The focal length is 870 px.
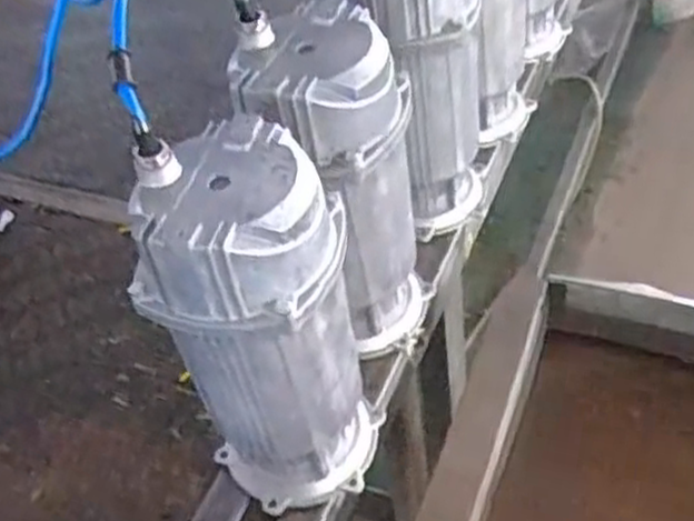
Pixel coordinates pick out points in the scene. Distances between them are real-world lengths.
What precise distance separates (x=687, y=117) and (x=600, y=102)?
0.893 feet

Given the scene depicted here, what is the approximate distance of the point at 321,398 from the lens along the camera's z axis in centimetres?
61.3

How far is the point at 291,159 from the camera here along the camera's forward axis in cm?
54.2

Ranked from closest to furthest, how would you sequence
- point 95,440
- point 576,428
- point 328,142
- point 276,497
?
point 328,142, point 276,497, point 95,440, point 576,428

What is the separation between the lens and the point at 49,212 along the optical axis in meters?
0.979

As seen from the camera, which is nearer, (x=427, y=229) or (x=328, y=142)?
(x=328, y=142)

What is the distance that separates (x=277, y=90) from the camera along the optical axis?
23.32 inches

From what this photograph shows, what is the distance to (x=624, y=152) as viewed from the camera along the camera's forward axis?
2.122 m

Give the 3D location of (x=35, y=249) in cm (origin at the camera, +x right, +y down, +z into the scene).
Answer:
(-33.7, -1.2, 94.5)

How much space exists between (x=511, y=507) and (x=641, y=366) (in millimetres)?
192

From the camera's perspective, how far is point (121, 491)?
73.5 cm

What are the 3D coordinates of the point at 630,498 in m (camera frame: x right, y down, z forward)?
(0.275, 0.231, 0.838)

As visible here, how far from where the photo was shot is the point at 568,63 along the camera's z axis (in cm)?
242.7

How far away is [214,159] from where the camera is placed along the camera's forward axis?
0.553 meters

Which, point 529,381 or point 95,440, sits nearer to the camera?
point 95,440

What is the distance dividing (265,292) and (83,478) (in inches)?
12.95

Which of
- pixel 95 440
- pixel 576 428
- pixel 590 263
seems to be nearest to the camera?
pixel 95 440

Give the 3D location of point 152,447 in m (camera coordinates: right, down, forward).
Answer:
(-0.168, 0.162, 0.756)

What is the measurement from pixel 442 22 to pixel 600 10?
188.1 cm

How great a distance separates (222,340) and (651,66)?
2.157m

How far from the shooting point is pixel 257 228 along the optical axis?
0.510m

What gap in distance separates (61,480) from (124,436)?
62 mm

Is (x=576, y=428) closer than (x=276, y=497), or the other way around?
(x=276, y=497)
